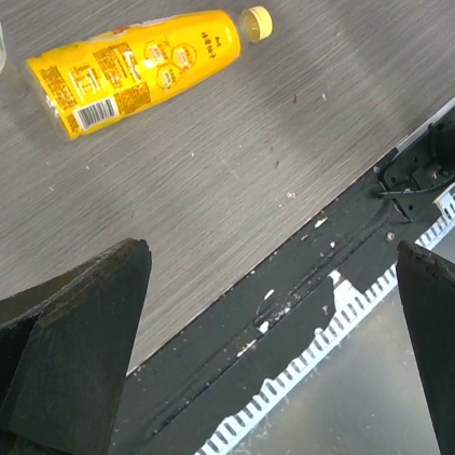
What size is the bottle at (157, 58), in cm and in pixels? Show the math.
Physical span ≈ 21.7 cm
Endpoints: (41, 103), (270, 15)
Apparent span = sqrt((270 - 41)^2 + (103 - 15)^2) = 245 px
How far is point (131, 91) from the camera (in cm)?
33.5
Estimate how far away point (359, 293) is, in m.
0.477
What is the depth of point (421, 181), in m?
0.495
